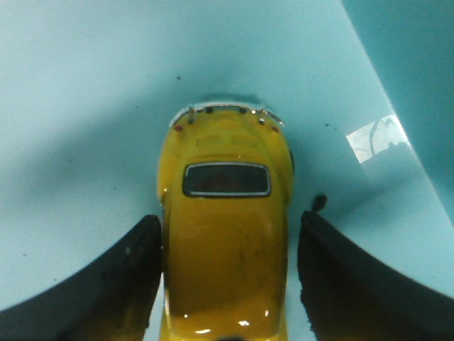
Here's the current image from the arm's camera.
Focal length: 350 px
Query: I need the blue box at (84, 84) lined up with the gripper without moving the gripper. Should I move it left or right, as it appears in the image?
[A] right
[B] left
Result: A
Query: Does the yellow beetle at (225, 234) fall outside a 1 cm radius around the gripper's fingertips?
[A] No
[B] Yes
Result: B
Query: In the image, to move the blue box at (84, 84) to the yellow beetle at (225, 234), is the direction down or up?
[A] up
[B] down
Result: B
